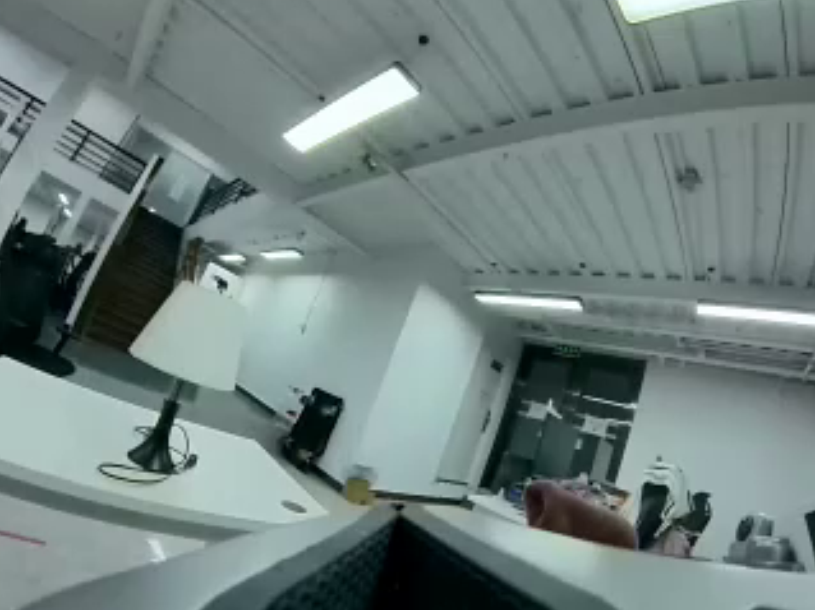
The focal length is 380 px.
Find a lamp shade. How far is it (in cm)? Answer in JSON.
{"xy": [192, 338], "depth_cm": 65.3}
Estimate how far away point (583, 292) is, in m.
3.561
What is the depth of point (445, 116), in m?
2.359
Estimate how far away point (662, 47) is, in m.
1.322
